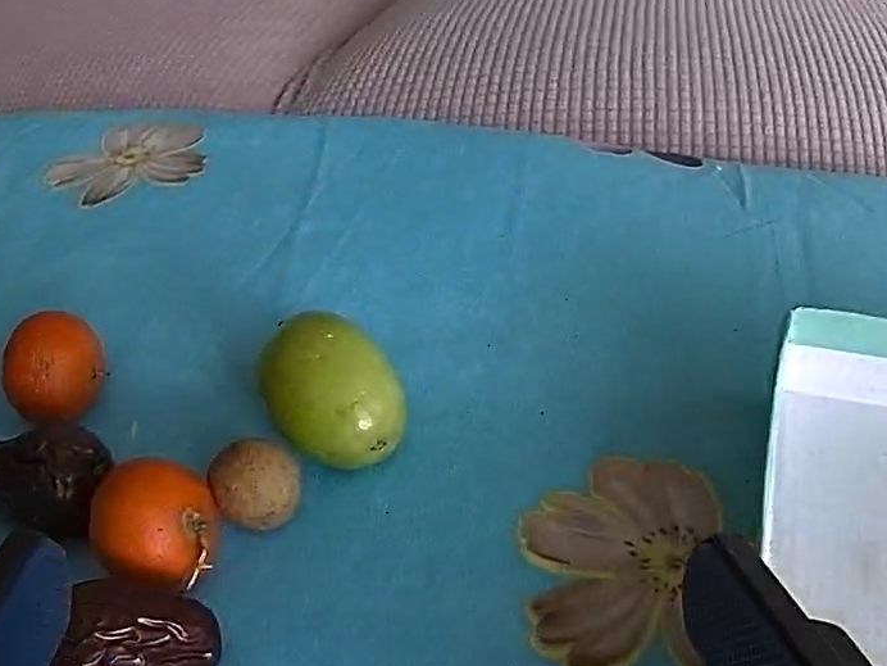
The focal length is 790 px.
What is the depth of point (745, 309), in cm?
25.4
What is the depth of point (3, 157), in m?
0.404
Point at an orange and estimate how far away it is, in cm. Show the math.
Location: (150, 512)
Edge pixels: (91, 503), (217, 535)
Apparent size = √((217 − 91)² + (535 − 503)²) = 130 px
Actual size ≈ 3.4 cm
Depth = focal length × actual size ÷ apparent size = 790 × 3.4 ÷ 130 = 20.7 cm
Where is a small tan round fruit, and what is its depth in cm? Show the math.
Location: (256, 483)
Edge pixels: (253, 439), (253, 530)
Apparent size = 530 − 439 = 91 px
Actual size ≈ 2.5 cm
Depth = focal length × actual size ÷ apparent size = 790 × 2.5 ÷ 91 = 21.7 cm
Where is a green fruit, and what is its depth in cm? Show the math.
Location: (327, 385)
Edge pixels: (275, 335), (390, 451)
Apparent size = √((390 − 275)² + (451 − 335)²) = 163 px
Actual size ≈ 4.7 cm
Depth = focal length × actual size ÷ apparent size = 790 × 4.7 ÷ 163 = 22.8 cm
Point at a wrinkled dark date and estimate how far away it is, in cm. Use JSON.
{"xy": [135, 639], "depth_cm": 16.3}
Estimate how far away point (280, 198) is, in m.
0.340
